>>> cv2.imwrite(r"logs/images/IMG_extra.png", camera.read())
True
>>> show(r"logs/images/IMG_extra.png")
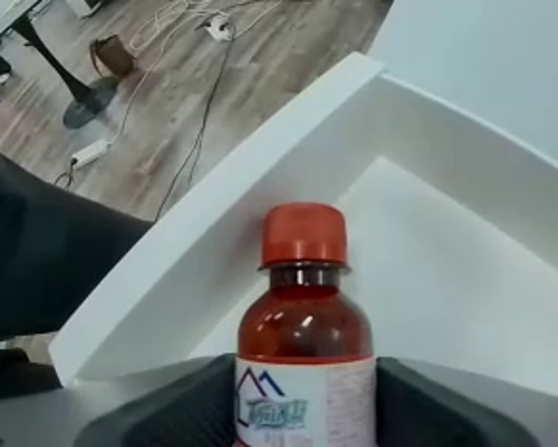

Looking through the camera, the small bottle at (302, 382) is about 8.6 cm away.
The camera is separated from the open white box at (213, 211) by 9.7 cm.
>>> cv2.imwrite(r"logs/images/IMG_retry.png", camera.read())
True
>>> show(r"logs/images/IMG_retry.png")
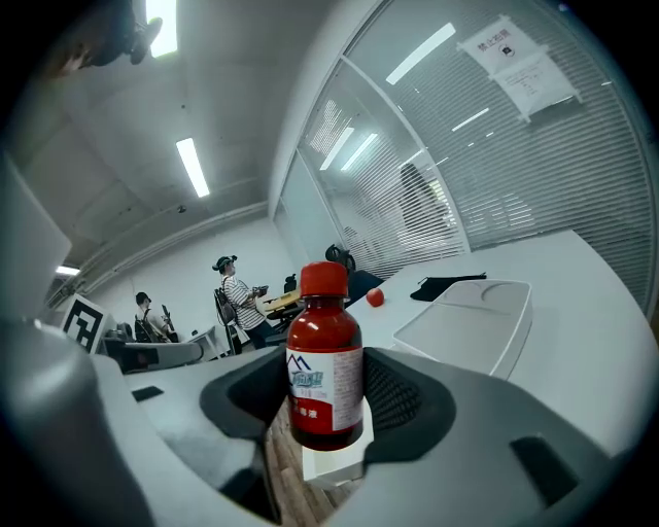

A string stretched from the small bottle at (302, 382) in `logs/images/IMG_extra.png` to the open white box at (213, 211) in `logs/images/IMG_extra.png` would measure 6.2 cm.
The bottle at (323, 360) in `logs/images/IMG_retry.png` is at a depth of 8.3 cm.
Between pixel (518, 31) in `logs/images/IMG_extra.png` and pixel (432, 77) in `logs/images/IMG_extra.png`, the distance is 11.7 cm.
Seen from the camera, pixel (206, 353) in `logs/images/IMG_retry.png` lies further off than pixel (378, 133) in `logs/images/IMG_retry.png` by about 151.1 cm.
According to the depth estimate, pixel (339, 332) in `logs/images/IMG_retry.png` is 9.1 cm from the camera.
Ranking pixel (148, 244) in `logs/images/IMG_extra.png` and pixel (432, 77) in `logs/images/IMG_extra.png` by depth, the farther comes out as pixel (432, 77) in `logs/images/IMG_extra.png`.
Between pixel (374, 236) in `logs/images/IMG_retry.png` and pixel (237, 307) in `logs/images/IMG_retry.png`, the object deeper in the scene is pixel (237, 307) in `logs/images/IMG_retry.png`.
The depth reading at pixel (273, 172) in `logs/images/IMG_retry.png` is 219.6 cm.
